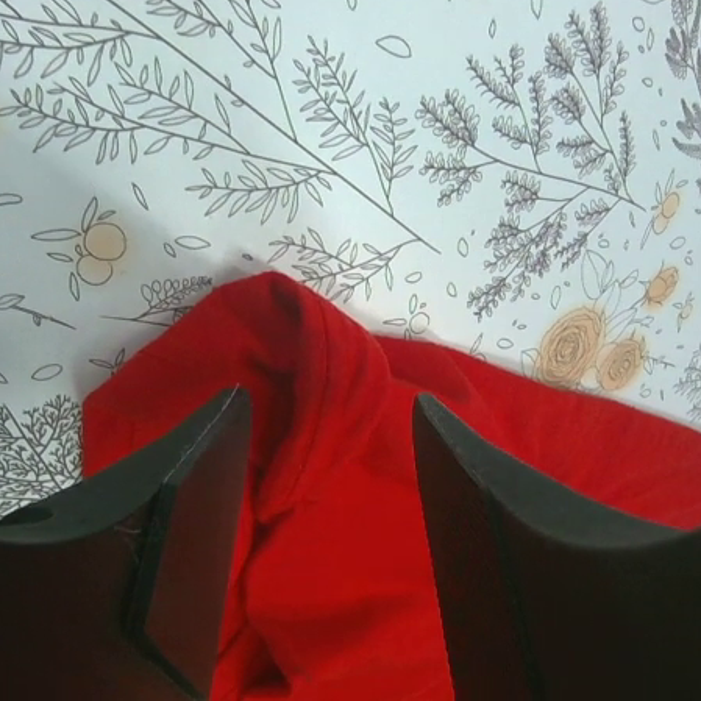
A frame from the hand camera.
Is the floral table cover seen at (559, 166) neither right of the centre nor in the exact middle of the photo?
no
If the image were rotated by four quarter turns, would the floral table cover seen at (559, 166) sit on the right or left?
right
